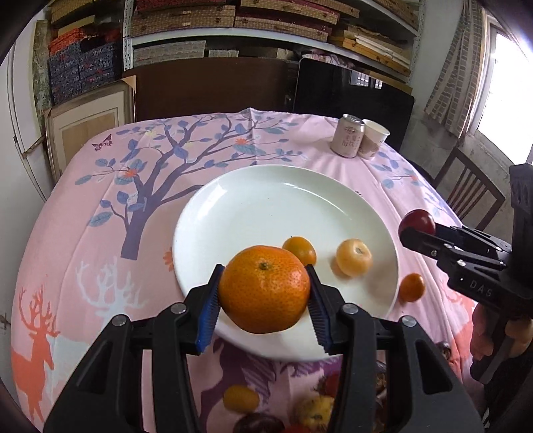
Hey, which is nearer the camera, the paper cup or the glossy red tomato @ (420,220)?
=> It's the glossy red tomato.
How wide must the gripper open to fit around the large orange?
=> Around 4.2 cm, I'd say.
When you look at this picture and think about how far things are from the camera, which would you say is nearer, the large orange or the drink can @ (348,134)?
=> It looks like the large orange is nearer.
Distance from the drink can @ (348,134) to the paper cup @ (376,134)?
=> Straight line: 7.3 cm.
